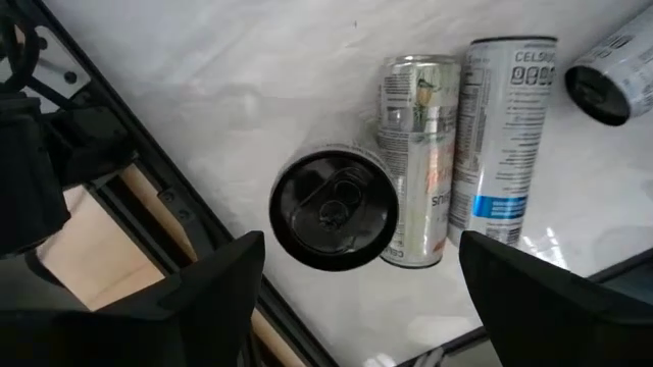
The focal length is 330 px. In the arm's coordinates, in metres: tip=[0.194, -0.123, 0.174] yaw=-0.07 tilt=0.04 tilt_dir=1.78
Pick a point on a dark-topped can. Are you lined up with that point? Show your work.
Dark-topped can: pixel (335, 209)
Going straight down, the gripper lands at: (355, 212)
Gap right in the image ≈ -0.008 m
Gap up in the image ≈ 0.001 m
Image right, in the arm's axes = (cos(yaw), sin(yaw)) = (cos(-0.07), sin(-0.07)) = (0.998, -0.070)
Image up, in the arm's axes = (-sin(yaw), cos(yaw)) = (0.070, 0.998)
Move = gap right × image right + gap up × image up = -0.008 × (0.998, -0.070) + 0.001 × (0.070, 0.998) = (-0.008, 0.002) m
New position = tip + move = (0.194, -0.123) + (-0.008, 0.002) = (0.186, -0.121) m
Distance to move = √((-0.008)² + 0.002²) = 0.008 m
Lined up (within 0.02 m)? 0.008 < 0.02, so yes
